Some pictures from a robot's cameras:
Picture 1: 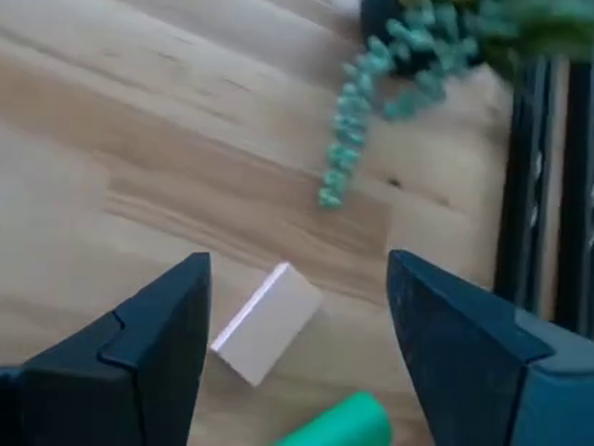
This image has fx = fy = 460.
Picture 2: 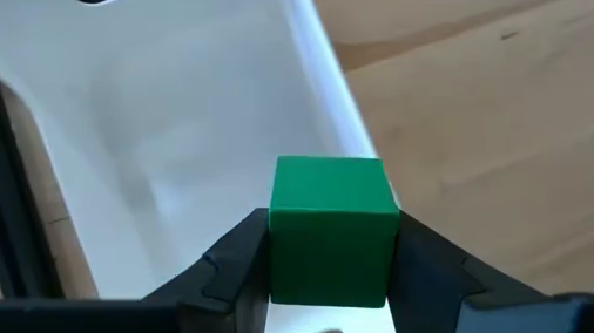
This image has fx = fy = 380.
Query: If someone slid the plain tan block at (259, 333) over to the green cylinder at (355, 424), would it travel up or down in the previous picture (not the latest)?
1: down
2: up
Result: 1
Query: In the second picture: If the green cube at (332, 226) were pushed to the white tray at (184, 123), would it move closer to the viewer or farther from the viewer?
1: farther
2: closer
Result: 1
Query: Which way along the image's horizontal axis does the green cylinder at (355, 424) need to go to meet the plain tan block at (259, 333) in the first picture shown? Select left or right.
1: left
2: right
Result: 1
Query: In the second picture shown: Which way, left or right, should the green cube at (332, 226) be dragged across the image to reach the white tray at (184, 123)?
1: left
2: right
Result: 1
